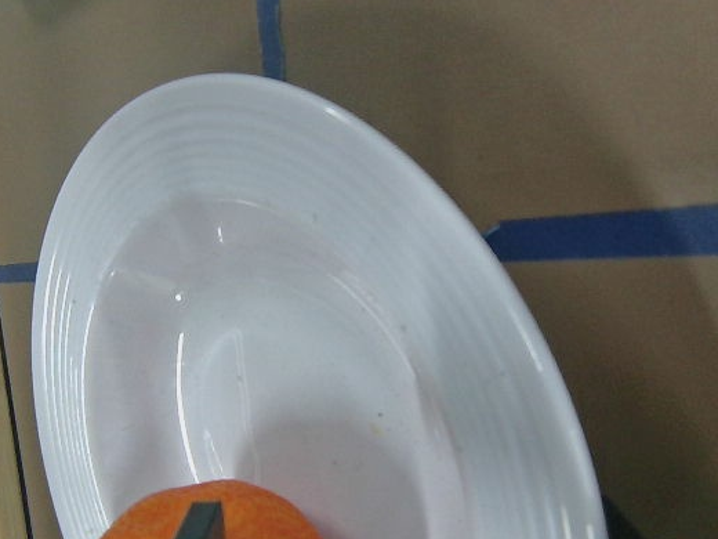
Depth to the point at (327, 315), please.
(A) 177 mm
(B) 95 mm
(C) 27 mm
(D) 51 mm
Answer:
(A) 177 mm
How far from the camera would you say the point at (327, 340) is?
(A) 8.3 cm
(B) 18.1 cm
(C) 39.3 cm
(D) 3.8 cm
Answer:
(B) 18.1 cm
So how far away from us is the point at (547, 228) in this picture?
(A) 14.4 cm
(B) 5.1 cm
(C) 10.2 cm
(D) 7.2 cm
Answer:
(A) 14.4 cm
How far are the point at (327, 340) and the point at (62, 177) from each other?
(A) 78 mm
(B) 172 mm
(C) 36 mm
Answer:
(B) 172 mm
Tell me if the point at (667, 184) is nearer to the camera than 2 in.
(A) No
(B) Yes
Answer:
(A) No
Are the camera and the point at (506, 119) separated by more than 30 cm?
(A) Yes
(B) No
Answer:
(B) No
